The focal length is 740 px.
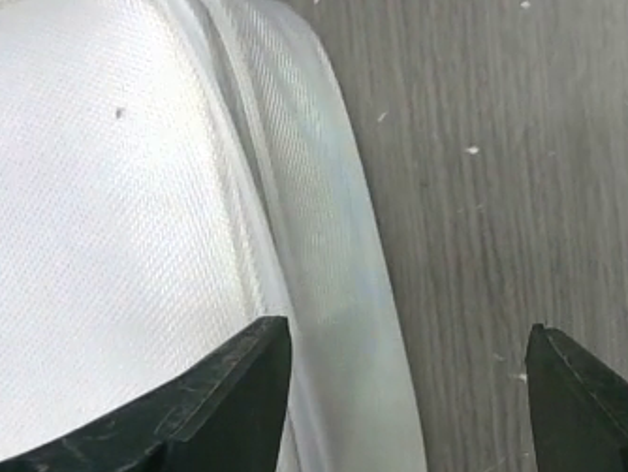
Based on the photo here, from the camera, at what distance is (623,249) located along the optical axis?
8.83 inches

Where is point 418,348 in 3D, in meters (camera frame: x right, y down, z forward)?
(0.036, 0.039, 0.251)

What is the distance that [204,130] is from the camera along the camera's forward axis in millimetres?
168

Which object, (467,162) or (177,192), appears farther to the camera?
(467,162)

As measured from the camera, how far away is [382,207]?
253 millimetres

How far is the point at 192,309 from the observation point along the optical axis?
17.0 cm

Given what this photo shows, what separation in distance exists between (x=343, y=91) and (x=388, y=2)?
0.033 m

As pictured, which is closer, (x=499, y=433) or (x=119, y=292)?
(x=119, y=292)

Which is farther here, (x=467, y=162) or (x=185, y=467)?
(x=467, y=162)

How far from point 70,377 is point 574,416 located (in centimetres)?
12.3

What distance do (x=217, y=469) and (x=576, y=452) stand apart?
0.165 feet

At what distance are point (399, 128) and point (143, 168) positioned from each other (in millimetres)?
103

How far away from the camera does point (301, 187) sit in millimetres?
180

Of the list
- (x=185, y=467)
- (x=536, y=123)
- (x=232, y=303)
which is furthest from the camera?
(x=536, y=123)

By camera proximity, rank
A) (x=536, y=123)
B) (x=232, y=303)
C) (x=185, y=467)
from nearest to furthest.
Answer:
1. (x=185, y=467)
2. (x=232, y=303)
3. (x=536, y=123)

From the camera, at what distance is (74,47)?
0.181m

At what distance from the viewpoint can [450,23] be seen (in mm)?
241

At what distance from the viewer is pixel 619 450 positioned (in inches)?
3.13

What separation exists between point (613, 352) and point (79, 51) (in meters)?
0.177

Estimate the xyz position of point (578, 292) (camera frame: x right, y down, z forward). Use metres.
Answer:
(0.086, 0.018, 0.230)

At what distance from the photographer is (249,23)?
181mm

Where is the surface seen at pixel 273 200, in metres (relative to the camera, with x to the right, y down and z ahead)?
(-0.009, -0.008, 0.170)

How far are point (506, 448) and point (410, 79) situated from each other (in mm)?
129
